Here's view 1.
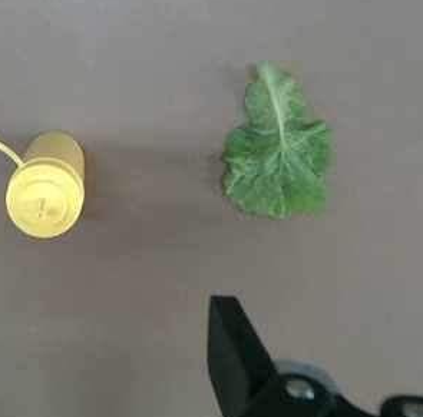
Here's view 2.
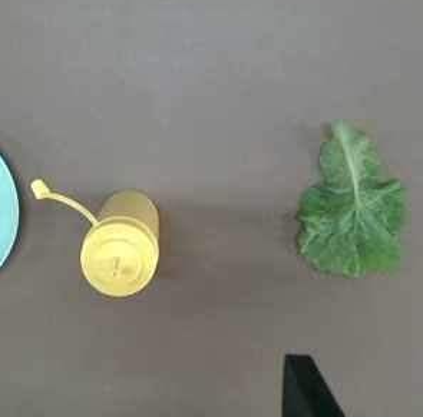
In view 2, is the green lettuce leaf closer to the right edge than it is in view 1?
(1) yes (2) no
(1)
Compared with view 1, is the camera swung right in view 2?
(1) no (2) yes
(1)
